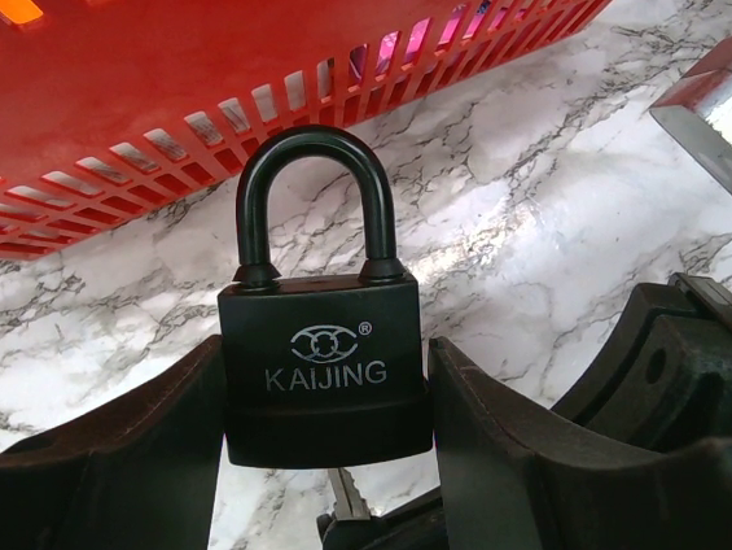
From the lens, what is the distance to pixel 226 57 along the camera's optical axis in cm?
17.8

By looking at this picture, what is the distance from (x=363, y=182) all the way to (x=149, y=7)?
7.6cm

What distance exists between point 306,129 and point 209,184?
180 mm

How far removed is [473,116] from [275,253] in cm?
15.3

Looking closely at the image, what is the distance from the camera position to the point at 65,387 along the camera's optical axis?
0.293m

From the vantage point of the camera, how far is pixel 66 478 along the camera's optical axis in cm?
5.9

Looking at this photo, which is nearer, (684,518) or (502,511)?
(684,518)

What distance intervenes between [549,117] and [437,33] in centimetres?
12.9

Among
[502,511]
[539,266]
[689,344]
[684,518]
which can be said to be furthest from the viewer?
[539,266]

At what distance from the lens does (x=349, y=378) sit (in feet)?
0.423

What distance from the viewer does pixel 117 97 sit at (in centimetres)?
17.2

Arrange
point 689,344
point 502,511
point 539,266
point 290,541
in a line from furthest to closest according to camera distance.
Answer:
point 539,266 > point 290,541 > point 689,344 > point 502,511

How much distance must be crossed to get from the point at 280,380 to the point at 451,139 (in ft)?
0.781

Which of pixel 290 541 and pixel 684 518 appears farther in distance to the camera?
pixel 290 541

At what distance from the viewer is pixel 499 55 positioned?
297 mm

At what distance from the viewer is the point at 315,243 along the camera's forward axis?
0.311 m

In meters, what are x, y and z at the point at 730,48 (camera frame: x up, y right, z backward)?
(0.047, 0.076, -0.107)

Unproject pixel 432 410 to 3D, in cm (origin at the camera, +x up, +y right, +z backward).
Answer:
(-3.6, 1.7, -13.3)

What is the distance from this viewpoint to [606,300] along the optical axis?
31.2 centimetres

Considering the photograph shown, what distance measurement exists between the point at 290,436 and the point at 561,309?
0.752 ft

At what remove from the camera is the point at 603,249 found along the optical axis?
317mm

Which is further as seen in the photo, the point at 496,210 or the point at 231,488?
the point at 496,210

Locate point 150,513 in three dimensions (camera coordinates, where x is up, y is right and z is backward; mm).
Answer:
(-39, -36, -82)
